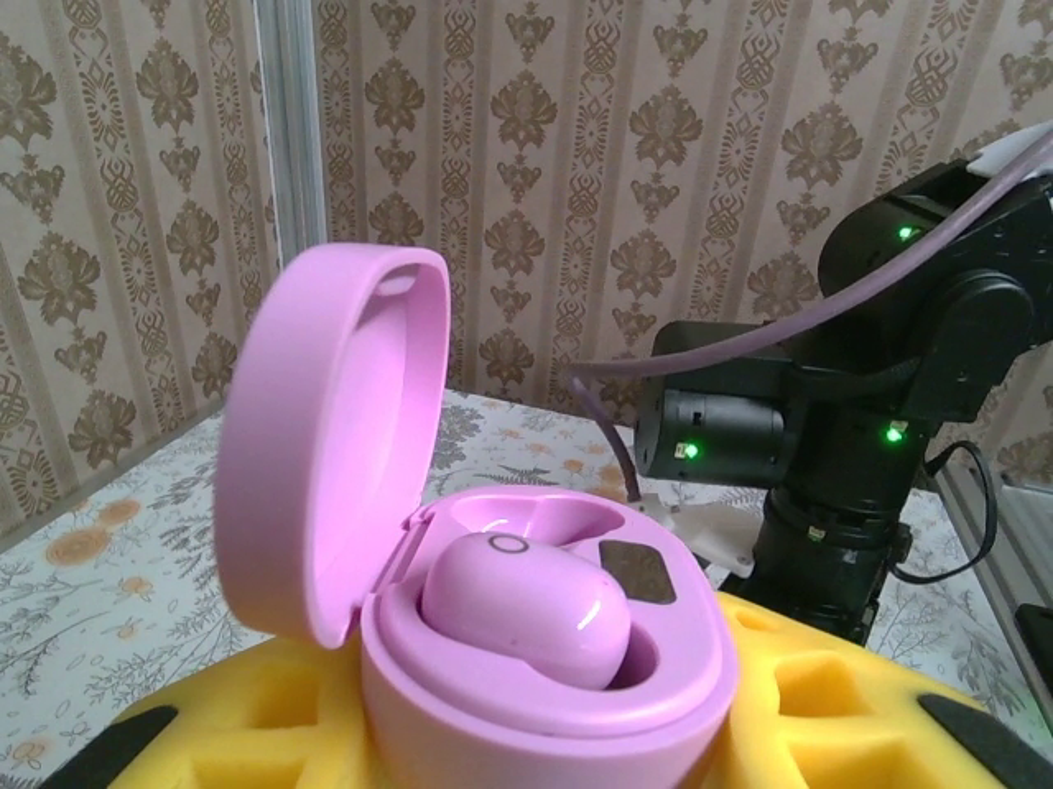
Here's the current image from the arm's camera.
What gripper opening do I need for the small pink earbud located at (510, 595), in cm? About 1.3 centimetres.
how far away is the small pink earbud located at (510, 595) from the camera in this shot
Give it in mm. About 65 millimetres.
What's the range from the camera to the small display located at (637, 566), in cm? About 8.2 centimetres.
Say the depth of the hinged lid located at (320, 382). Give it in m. About 0.058 metres.
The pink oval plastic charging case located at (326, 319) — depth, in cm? About 6.0 centimetres.
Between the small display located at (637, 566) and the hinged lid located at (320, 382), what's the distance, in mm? About 47 millimetres.
